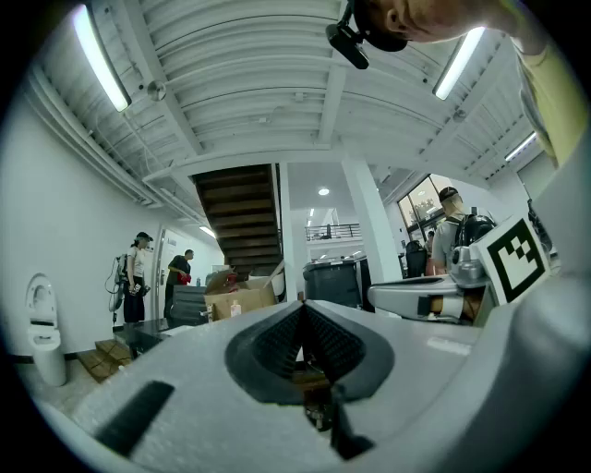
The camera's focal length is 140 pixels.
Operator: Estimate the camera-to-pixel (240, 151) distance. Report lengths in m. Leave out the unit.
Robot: 1.48
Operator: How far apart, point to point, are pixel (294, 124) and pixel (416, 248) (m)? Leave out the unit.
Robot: 2.38
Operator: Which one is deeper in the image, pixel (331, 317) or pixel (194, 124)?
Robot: pixel (194, 124)
